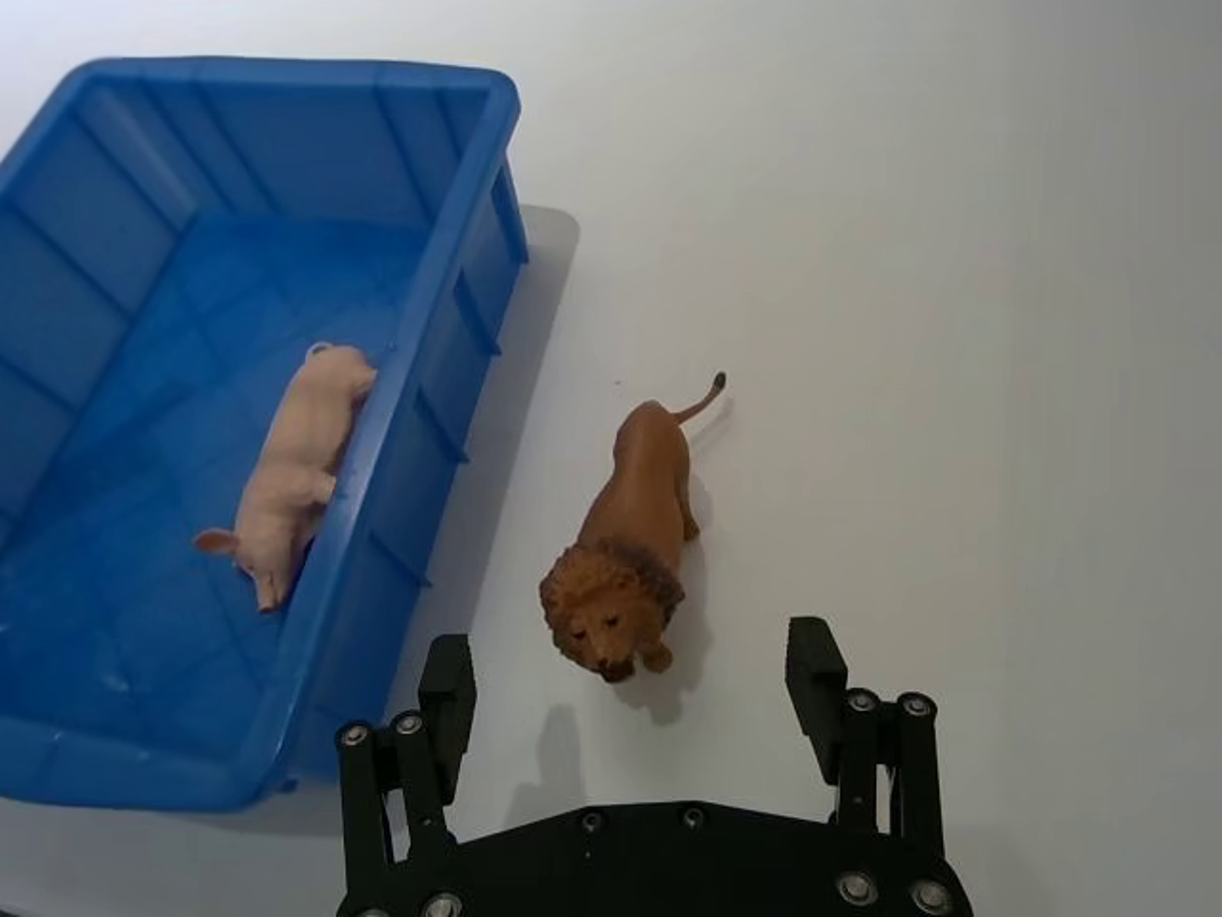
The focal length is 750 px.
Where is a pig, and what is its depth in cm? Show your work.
Location: (291, 486)
Opposite edges: (239, 568), (366, 359)
Size in pixels = sqrt((366 - 239)^2 + (568 - 359)^2) = 245 px
Actual size ≈ 7.9 cm
Depth = focal length * actual size / size in pixels = 750 * 7.9 / 245 = 24.2 cm
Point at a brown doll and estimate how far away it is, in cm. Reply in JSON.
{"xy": [613, 591], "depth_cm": 17.5}
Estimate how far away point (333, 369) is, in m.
0.25
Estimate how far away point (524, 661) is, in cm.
23.9
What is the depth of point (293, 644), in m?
0.17
